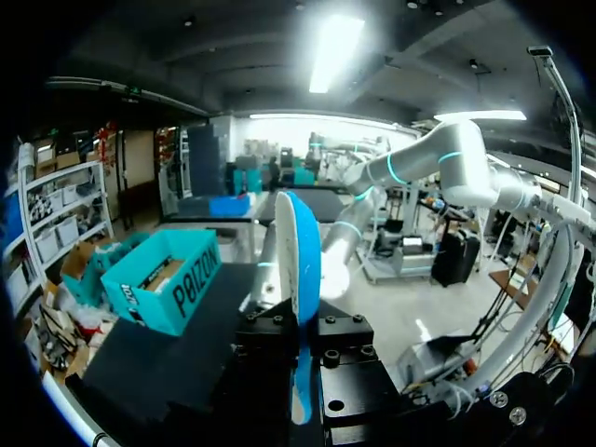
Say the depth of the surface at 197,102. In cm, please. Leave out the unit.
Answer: 382.3
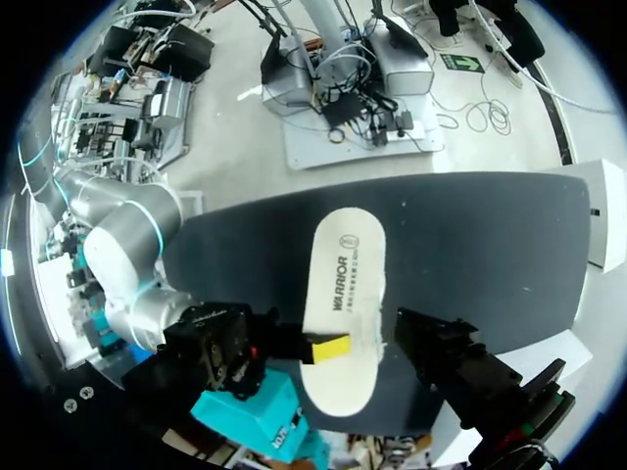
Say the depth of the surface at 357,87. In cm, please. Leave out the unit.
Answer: 79.4
